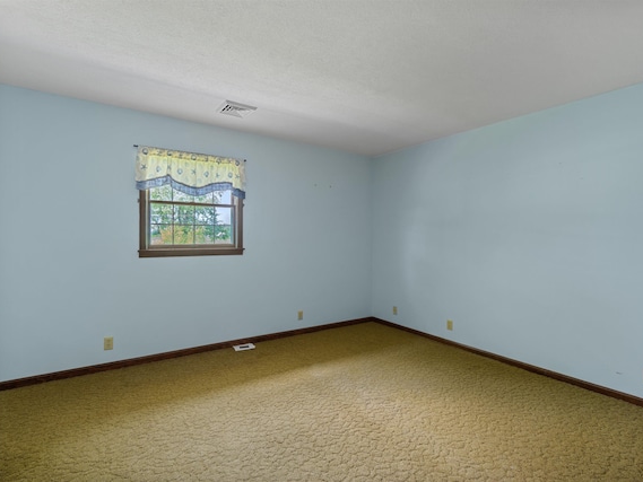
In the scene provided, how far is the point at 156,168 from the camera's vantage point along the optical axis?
3198mm

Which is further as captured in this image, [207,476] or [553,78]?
[553,78]

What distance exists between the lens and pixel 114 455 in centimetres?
188

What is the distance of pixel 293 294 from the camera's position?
4271mm

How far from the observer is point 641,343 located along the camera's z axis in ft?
8.59

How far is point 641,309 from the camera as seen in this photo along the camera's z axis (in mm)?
2622

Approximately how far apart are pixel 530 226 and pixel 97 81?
411 cm

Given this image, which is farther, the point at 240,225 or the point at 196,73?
the point at 240,225

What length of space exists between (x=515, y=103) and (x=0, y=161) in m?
4.45

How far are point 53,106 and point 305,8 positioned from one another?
249cm

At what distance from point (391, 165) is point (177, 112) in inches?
116

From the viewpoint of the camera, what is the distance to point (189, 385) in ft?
9.12

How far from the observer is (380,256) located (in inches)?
194

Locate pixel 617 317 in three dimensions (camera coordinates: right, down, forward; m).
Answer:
(2.44, 0.63, 2.73)

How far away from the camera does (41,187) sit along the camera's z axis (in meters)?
2.71

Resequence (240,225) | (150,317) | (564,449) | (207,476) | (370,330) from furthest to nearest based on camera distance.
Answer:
1. (370,330)
2. (240,225)
3. (150,317)
4. (564,449)
5. (207,476)

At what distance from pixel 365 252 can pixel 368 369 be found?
6.96 ft

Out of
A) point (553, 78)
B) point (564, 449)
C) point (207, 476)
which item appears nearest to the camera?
point (207, 476)

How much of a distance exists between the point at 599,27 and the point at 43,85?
3.93 metres

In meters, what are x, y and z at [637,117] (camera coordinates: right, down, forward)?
(2.52, -0.98, 2.65)

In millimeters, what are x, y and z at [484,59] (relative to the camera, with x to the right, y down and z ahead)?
(1102, -1235, 2223)

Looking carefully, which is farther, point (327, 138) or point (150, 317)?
point (327, 138)

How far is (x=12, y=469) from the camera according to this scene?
173cm
